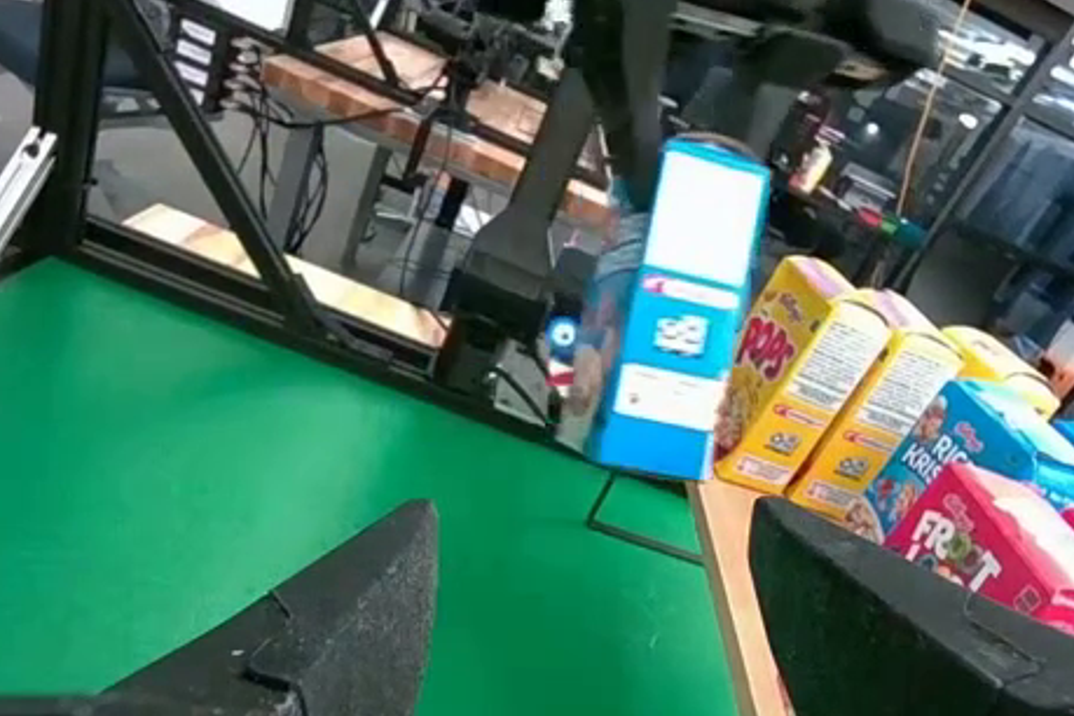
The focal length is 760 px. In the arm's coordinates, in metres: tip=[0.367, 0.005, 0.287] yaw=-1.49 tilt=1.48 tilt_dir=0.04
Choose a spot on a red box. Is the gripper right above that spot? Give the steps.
Red box: at (979, 532)
Going straight down, the gripper lands: below the picture
Offset right in the picture ≈ 0.154 m
Offset up in the picture ≈ 0.113 m
Picture right, in the arm's axes = (cos(yaw), sin(yaw)) = (cos(-1.49), sin(-1.49)) = (0.081, -0.997)
Picture up, in the arm's axes = (-sin(yaw), cos(yaw)) = (0.997, 0.081)
Move = offset right × picture right + offset up × picture up = 0.154 × (0.081, -0.997) + 0.113 × (0.997, 0.081) = (0.125, -0.144) m
New position = tip + move = (0.367, 0.005) + (0.125, -0.144) = (0.492, -0.139) m
Distance to move = √(0.125² + (-0.144)²) = 0.191 m
Lined up (within 0.02 m)? 0.191 ≥ 0.02, so no
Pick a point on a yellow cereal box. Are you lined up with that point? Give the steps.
Yellow cereal box: at (813, 340)
Going straight down, the gripper lands: below the picture
Offset right in the picture ≈ 0.160 m
Offset up in the picture ≈ 0.296 m
Picture right, in the arm's axes = (cos(yaw), sin(yaw)) = (cos(-1.49), sin(-1.49)) = (0.081, -0.997)
Picture up, in the arm's axes = (-sin(yaw), cos(yaw)) = (0.997, 0.081)
Move = offset right × picture right + offset up × picture up = 0.160 × (0.081, -0.997) + 0.296 × (0.997, 0.081) = (0.308, -0.136) m
New position = tip + move = (0.367, 0.005) + (0.308, -0.136) = (0.675, -0.131) m
Distance to move = √(0.308² + (-0.136)²) = 0.337 m
Lined up (within 0.02 m)? 0.337 ≥ 0.02, so no
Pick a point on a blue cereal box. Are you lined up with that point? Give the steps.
Blue cereal box: at (979, 427)
Going straight down, the gripper lands: below the picture
Offset right in the picture ≈ 0.213 m
Offset up in the picture ≈ 0.217 m
Picture right, in the arm's axes = (cos(yaw), sin(yaw)) = (cos(-1.49), sin(-1.49)) = (0.081, -0.997)
Picture up, in the arm's axes = (-sin(yaw), cos(yaw)) = (0.997, 0.081)
Move = offset right × picture right + offset up × picture up = 0.213 × (0.081, -0.997) + 0.217 × (0.997, 0.081) = (0.234, -0.195) m
New position = tip + move = (0.367, 0.005) + (0.234, -0.195) = (0.601, -0.190) m
Distance to move = √(0.234² + (-0.195)²) = 0.305 m
Lined up (within 0.02 m)? 0.305 ≥ 0.02, so no
